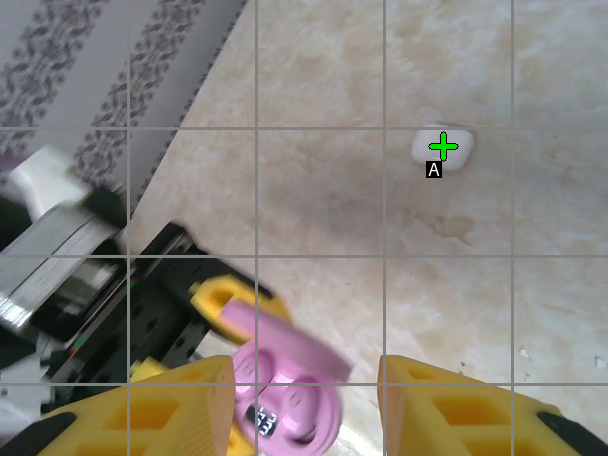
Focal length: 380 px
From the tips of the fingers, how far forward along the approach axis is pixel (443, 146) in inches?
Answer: 12.4
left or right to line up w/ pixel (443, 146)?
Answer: right
